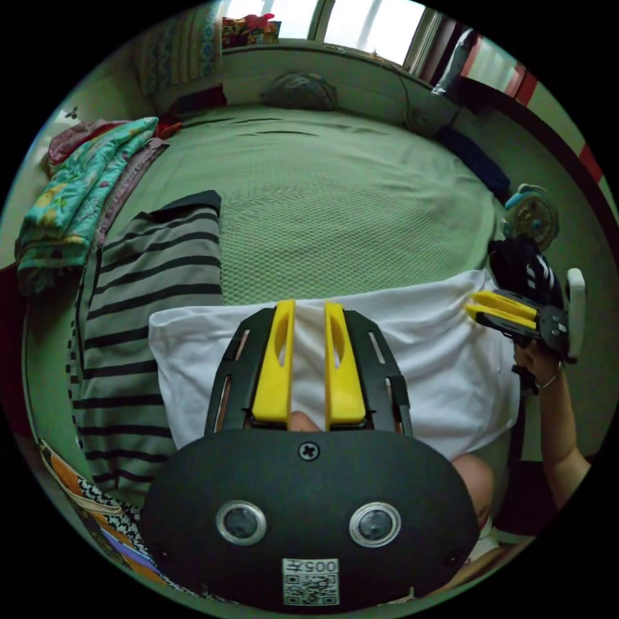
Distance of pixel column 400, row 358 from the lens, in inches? 9 inches
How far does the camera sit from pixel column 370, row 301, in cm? 23 centimeters
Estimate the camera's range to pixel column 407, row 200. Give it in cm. 36 centimeters
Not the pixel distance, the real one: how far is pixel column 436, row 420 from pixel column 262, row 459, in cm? 29 centimeters
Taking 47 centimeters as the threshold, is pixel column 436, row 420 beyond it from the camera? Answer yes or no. no
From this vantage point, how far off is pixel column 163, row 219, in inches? 8 inches
